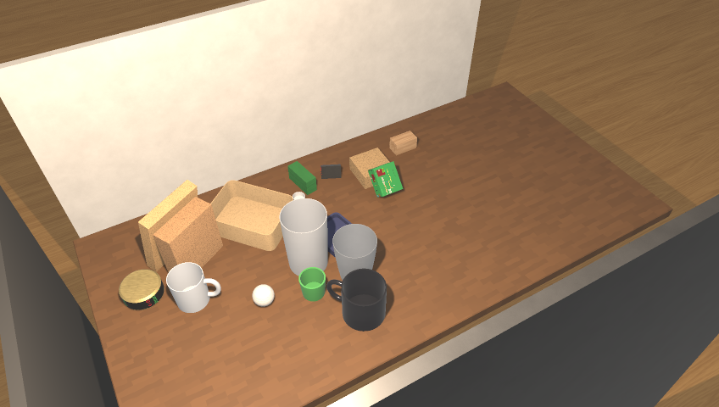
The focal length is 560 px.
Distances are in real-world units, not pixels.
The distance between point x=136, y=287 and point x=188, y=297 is 129 millimeters.
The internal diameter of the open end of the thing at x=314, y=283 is 49 millimeters.
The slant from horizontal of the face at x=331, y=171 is 90°.
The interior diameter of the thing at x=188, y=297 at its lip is 70 millimeters.
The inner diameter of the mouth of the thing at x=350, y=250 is 89 millimeters.
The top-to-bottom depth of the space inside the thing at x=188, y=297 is 76 millimeters.
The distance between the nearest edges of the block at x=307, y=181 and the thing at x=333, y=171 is 32 millimeters.
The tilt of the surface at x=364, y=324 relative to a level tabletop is 90°.
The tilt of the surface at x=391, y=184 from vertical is 45°.
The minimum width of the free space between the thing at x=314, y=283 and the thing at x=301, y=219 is 9 millimeters.
